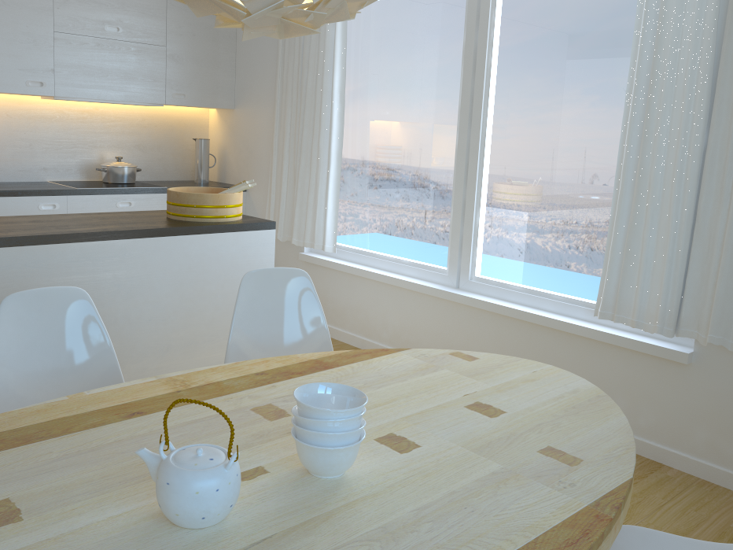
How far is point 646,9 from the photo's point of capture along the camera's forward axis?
299cm

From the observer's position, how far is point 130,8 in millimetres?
4749

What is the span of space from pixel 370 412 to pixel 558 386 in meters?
0.60

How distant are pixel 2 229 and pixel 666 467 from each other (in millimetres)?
3038

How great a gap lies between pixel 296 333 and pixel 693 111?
1868 millimetres

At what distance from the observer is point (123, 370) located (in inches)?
121

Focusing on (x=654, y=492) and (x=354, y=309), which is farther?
(x=354, y=309)

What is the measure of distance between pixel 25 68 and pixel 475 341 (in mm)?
3300

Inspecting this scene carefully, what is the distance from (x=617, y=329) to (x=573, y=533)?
7.49 ft

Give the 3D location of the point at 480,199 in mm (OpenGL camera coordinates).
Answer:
(644, 426, -3917)

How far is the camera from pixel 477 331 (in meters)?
3.93

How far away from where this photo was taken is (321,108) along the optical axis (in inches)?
180

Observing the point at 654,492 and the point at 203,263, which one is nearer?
the point at 654,492

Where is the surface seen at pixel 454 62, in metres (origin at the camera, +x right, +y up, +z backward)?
(0.51, 1.23, -3.97)

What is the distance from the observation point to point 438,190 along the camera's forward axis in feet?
13.6

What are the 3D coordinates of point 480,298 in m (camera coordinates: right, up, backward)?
(0.63, -0.13, -3.86)

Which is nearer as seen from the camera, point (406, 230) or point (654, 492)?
point (654, 492)

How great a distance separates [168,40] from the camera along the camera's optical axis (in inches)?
196

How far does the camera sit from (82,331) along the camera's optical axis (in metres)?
2.16

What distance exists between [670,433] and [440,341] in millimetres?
1366

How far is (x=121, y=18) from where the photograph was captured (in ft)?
15.5

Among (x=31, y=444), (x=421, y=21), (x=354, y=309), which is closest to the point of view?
(x=31, y=444)

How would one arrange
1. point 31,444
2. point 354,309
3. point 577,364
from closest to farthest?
1. point 31,444
2. point 577,364
3. point 354,309
